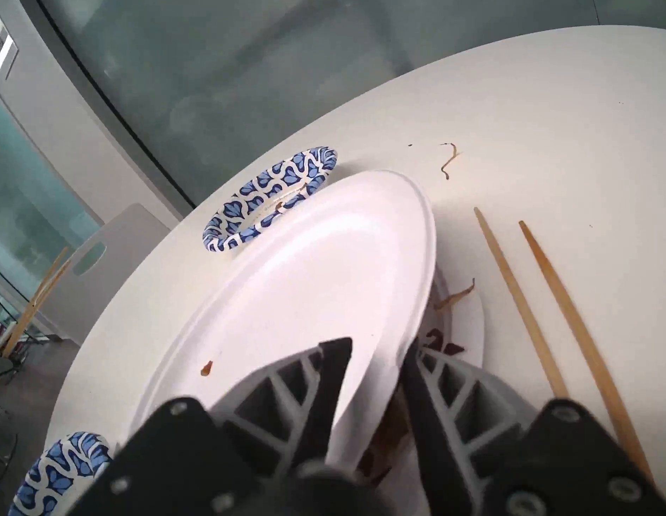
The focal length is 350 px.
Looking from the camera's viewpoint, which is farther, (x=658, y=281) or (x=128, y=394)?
(x=128, y=394)

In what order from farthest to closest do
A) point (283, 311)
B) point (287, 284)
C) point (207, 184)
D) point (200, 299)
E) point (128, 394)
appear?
point (207, 184)
point (200, 299)
point (128, 394)
point (287, 284)
point (283, 311)

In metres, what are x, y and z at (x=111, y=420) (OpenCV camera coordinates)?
(-0.206, 0.150, 0.299)

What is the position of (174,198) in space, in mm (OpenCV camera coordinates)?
(-590, -217, 1274)

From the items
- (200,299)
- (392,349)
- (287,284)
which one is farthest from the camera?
(200,299)

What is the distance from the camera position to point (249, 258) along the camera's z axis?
300mm

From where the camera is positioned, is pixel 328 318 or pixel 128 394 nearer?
pixel 328 318

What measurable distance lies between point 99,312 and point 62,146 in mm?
755

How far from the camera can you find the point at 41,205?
5.836ft

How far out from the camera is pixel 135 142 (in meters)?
1.175

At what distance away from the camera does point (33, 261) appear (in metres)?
2.434

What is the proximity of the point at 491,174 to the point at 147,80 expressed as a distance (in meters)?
1.132

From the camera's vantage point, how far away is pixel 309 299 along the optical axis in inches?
9.31

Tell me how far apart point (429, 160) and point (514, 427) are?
30.6 centimetres

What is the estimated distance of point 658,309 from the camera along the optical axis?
12.0 centimetres

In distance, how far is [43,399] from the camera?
264.3 centimetres

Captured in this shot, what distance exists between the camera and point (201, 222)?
2.071ft

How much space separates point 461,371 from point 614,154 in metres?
0.215

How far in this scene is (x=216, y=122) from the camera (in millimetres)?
1048

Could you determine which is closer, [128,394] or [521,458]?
[521,458]

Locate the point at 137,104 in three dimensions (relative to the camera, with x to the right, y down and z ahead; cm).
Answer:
(-64.7, -49.9, 107.8)

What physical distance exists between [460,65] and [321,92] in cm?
44.2

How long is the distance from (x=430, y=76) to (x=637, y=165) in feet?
1.561
